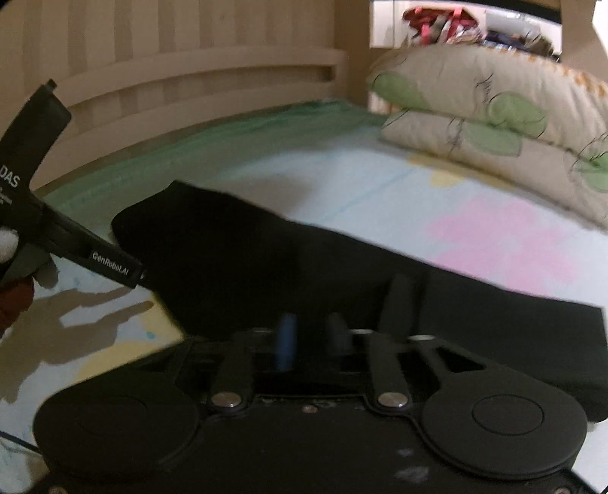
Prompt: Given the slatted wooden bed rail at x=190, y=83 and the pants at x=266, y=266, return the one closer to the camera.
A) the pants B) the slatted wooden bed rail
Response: A

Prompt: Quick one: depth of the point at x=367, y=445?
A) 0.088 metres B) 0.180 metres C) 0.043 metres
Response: C

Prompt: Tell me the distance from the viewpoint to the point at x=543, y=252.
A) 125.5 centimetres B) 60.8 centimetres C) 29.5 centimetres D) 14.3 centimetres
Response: C

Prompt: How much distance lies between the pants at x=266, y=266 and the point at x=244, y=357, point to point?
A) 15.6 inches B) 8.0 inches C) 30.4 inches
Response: B

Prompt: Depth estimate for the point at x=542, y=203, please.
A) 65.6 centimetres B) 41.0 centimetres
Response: B

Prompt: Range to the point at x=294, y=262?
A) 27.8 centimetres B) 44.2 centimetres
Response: A

